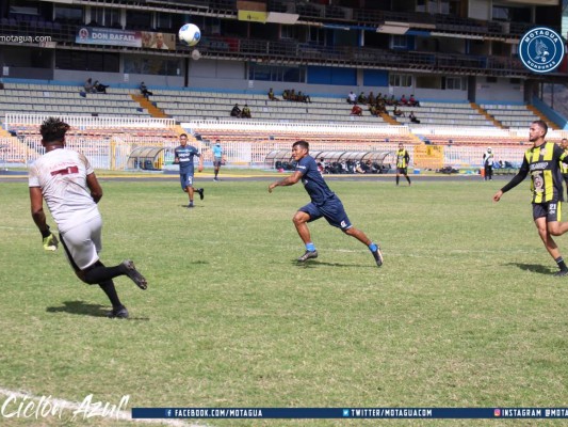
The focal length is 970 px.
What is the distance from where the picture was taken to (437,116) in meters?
71.3

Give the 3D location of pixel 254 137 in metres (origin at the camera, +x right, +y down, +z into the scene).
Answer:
(-1.73, -4.41, 56.11)

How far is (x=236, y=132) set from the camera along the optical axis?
5651cm

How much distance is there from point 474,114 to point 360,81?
29.6ft

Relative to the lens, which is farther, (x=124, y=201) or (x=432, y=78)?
(x=432, y=78)

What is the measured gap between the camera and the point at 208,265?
13407 mm

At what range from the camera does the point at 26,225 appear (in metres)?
19.0

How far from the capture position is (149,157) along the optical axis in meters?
47.7

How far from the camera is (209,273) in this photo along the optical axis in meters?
12.5

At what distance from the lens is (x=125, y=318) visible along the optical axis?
366 inches

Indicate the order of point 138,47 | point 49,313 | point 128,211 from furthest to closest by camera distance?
point 138,47, point 128,211, point 49,313

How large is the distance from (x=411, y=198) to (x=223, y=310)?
73.1 ft

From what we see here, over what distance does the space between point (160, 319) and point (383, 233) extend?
10.1 m

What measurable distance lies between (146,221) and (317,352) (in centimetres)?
1320

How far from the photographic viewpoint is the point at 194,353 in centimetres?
782

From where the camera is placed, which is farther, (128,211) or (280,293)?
(128,211)

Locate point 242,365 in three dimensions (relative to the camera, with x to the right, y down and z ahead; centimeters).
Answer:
(-32, 117, 744)

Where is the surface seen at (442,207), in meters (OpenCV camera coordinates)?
(4.40, -0.16, 26.86)

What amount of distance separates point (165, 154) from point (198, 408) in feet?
143

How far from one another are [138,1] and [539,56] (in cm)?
3480

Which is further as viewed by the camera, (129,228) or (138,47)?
(138,47)

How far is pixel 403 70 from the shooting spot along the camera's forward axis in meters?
74.3

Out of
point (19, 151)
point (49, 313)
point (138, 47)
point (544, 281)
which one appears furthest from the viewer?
point (138, 47)
